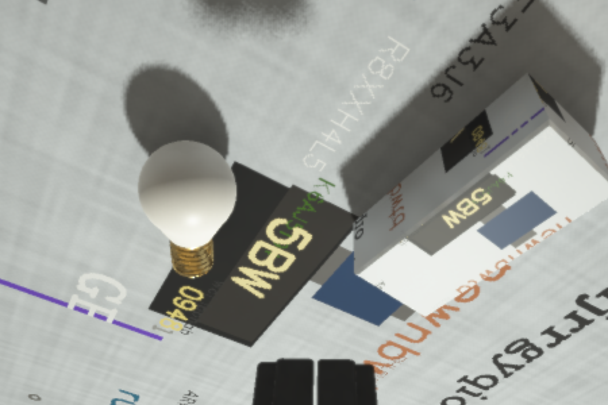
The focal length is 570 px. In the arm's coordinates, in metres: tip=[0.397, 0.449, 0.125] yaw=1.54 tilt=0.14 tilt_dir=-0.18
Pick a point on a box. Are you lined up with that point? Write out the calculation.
Box: pixel (481, 200)
Where the gripper would land: (323, 199)
Offset right in the picture ≈ 0.037 m
Offset up in the picture ≈ 0.018 m
Picture right, in the arm's axes = (cos(yaw), sin(yaw)) = (cos(1.54), sin(1.54)) = (0.031, 1.000)
Picture up, in the arm's axes = (-sin(yaw), cos(yaw)) = (-1.000, 0.031)
Move = offset right × picture right + offset up × picture up = 0.037 × (0.031, 1.000) + 0.018 × (-1.000, 0.031) = (-0.017, 0.038) m
Goal = tip + move = (0.397, 0.449) + (-0.017, 0.038) = (0.380, 0.487) m
Length of the move = √((-0.017)² + 0.038²) = 0.042 m
Lined up (within 0.02 m)? 0.042 ≥ 0.02, so no
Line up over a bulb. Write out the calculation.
Bulb: pixel (188, 200)
Where the gripper would land: (323, 199)
Offset right in the picture ≈ -0.032 m
Offset up in the picture ≈ 0.017 m
Picture right, in the arm's axes = (cos(yaw), sin(yaw)) = (cos(1.54), sin(1.54)) = (0.031, 1.000)
Picture up, in the arm's axes = (-sin(yaw), cos(yaw)) = (-1.000, 0.031)
Move = offset right × picture right + offset up × picture up = -0.032 × (0.031, 1.000) + 0.017 × (-1.000, 0.031) = (-0.018, -0.031) m
Goal = tip + move = (0.397, 0.449) + (-0.018, -0.031) = (0.379, 0.418) m
Length of the move = √((-0.018)² + (-0.031)²) = 0.036 m
Lined up before the move (within 0.02 m)? 0.036 ≥ 0.02, so no
